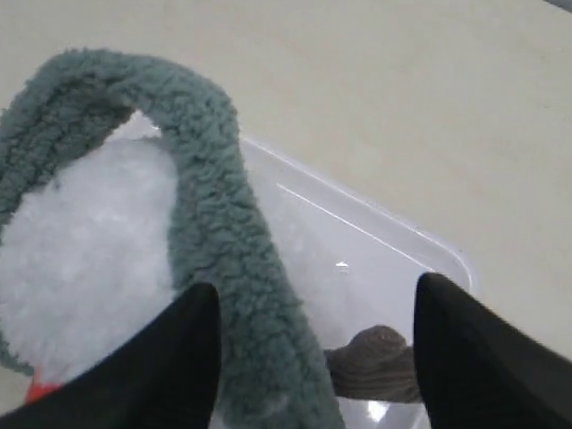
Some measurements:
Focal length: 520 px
[INFO] camera depth of the scarf @ (224, 260) (inches): 5.2
[INFO] tray visible: yes
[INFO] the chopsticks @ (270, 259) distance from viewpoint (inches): chopsticks not visible
